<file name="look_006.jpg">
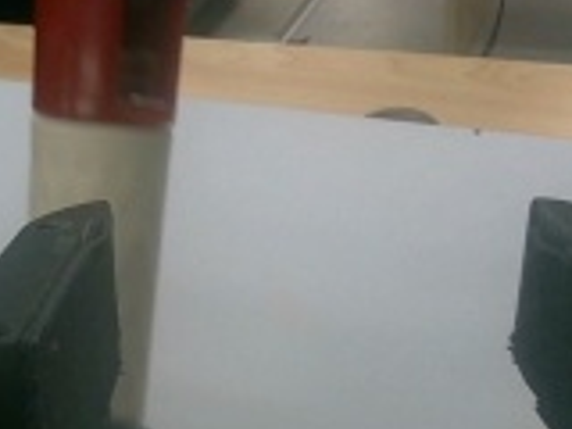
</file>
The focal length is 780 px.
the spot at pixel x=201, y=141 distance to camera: 42 cm
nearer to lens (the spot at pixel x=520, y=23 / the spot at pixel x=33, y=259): the spot at pixel x=33, y=259
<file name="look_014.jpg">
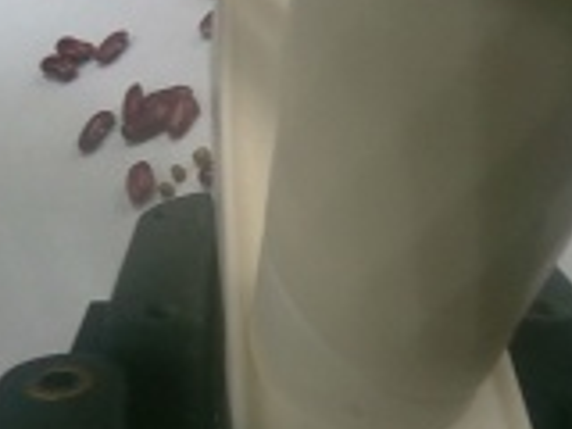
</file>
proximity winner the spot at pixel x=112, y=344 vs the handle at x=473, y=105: the handle at x=473, y=105
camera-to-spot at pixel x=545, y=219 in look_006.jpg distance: 10 cm
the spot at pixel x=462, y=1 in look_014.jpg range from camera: 4 cm
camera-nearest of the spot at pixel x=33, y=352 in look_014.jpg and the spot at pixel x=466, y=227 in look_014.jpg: the spot at pixel x=466, y=227 in look_014.jpg
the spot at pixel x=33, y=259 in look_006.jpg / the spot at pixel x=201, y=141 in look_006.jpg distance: 34 cm
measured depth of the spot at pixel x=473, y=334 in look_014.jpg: 7 cm
